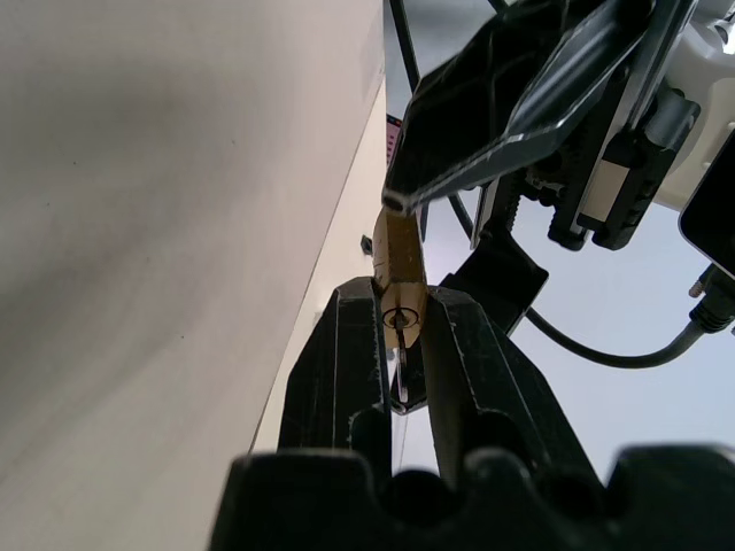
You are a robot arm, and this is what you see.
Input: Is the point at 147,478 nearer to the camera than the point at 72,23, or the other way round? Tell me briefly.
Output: I'd say the point at 72,23.
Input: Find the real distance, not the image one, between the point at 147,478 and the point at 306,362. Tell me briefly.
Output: I'd say 150 millimeters.
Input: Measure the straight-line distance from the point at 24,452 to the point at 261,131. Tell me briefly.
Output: Just about 174 millimeters.
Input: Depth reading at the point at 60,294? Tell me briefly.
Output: Somewhere near 128 millimeters.
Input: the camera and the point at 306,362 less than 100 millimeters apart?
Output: yes
